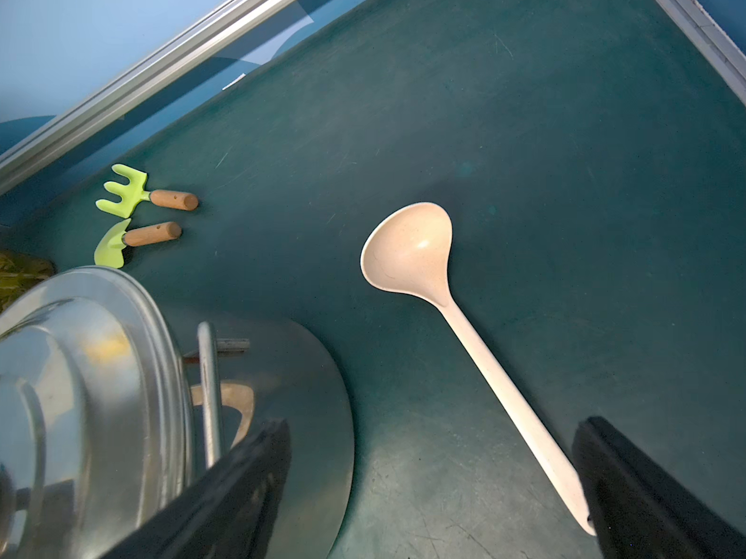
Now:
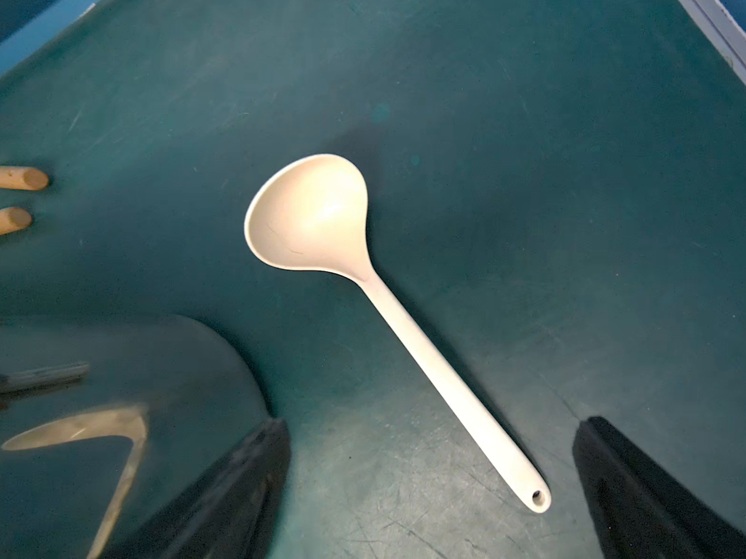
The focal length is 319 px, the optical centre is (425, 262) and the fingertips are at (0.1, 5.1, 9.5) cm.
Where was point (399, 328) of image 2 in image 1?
[472, 350]
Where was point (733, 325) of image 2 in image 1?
out of view
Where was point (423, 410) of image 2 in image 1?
[488, 426]
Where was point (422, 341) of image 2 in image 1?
[492, 363]
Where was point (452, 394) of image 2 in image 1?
[517, 413]
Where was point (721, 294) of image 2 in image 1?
out of view
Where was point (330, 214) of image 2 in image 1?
[420, 249]
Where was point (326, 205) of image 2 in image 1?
[418, 241]
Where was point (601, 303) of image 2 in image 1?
[657, 349]
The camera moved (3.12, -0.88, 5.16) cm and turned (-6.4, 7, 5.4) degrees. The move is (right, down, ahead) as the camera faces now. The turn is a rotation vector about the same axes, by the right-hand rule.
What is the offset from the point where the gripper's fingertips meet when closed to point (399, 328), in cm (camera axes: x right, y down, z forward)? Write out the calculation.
Same point in image 1: (472, 350)
Lens distortion: small
Without the rotation = (472, 350) rotated by (6.4, -7, -5.4) degrees = (438, 309)
Shift in x = 438 - 399 = 39 px
Pixels from centre = 438 - 425 = 13 px
Depth = (focal length * move right - pixels from centre * move ahead) / shift = (319 * 3.12 - 13 * 5.16) / 39 = (995.28 - 67.08) / 39 = 928.2 / 39 = 23.8 cm
Right of the camera ≈ -1.9 cm
Down from the camera ≈ 4.6 cm
From the fingertips = (right, down, depth) - fingertips = (-1.9, 4.6, 23.8) - (0.1, 5.1, 9.5) = (-2.0, -0.5, 14.3) cm
Would closing now pinch that exact spot? no
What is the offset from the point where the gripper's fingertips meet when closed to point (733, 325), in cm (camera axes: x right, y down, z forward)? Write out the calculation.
Same point in image 1: out of view, so can't triangulate
Depth by eye ≈ 20.6 cm
Right of the camera ≈ 20.0 cm
Down from the camera ≈ 3.9 cm
From the fingertips = (right, down, depth) - fingertips = (20.0, 3.9, 20.6) - (0.1, 5.1, 9.5) = (19.9, -1.2, 11.1) cm
Would closing now pinch that exact spot? no
